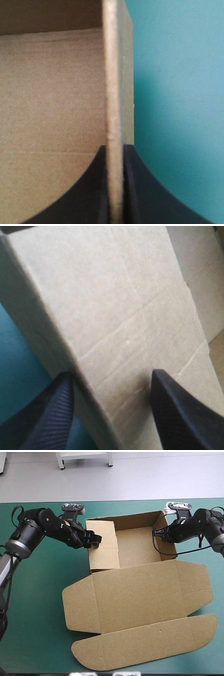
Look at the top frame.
Taking depth into account, what's the distance between the teal-green cover at (189, 93) and point (83, 88)?
Answer: 10.6 centimetres
Taking depth into account, what's the distance between point (21, 186) and point (96, 114)?
Answer: 8.6 centimetres
Taking depth into account, what's the distance between point (219, 144) and point (17, 146)?
Answer: 17.4 centimetres
